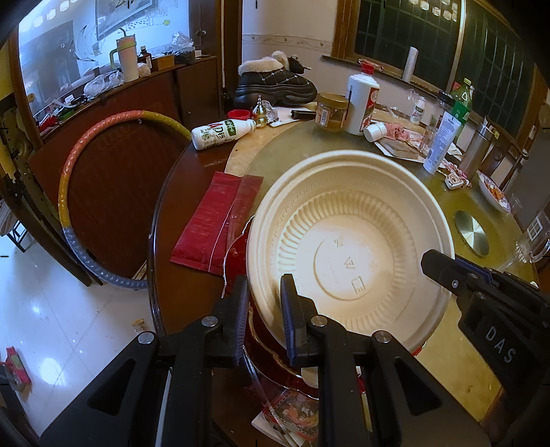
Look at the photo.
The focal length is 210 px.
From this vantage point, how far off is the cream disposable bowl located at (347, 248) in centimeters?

Approximately 15.9 centimetres.

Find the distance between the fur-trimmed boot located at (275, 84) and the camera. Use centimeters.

That's 50.6 centimetres.

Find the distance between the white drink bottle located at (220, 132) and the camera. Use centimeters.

Its depth is about 40.5 centimetres.

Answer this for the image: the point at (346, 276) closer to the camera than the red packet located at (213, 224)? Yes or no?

yes

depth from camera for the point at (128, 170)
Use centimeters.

Approximately 85.4 centimetres.

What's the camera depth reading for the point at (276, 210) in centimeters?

Roughly 12.9 centimetres from the viewpoint.

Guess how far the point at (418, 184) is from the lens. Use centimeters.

12.4 centimetres.

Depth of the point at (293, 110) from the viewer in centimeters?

I'd estimate 53.2 centimetres.

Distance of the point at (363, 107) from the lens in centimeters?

The camera is 39.5 centimetres from the point at (363, 107).

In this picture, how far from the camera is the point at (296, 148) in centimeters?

The camera is 40.5 centimetres from the point at (296, 148).

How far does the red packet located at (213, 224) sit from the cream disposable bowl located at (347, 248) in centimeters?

Roughly 18.5 centimetres in a straight line.

